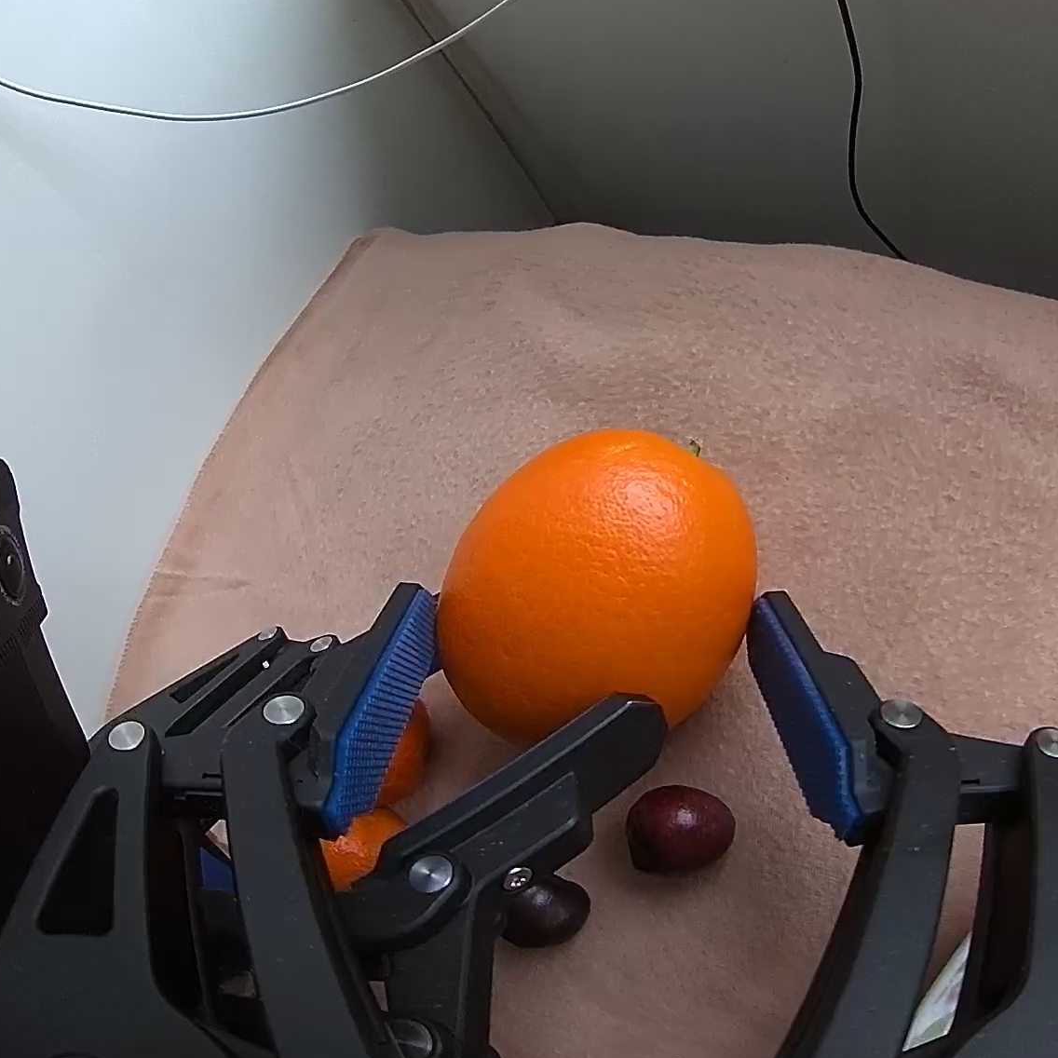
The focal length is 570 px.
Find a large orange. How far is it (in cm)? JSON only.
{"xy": [605, 570], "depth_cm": 9.7}
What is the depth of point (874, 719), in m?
0.070
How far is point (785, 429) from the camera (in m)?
0.151
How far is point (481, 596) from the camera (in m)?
0.105
